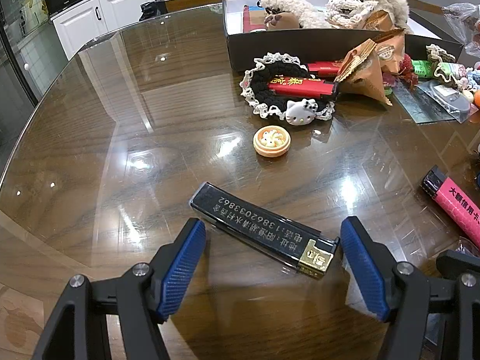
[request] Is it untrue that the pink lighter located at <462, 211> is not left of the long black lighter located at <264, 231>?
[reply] no
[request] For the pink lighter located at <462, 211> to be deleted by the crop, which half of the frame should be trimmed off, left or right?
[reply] right
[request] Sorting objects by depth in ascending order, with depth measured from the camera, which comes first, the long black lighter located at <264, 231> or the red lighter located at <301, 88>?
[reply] the long black lighter
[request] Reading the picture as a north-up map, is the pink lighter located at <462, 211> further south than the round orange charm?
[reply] yes
